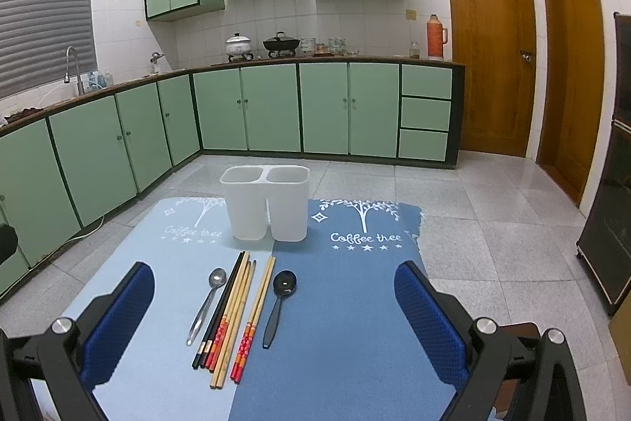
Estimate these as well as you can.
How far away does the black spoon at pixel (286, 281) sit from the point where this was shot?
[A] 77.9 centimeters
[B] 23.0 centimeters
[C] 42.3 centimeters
C
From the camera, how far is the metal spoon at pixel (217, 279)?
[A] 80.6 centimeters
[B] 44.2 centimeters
B
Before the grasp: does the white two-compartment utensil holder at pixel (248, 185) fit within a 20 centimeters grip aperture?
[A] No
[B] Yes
B
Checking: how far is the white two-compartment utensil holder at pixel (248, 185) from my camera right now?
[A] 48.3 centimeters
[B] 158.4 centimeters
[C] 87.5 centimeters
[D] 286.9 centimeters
A
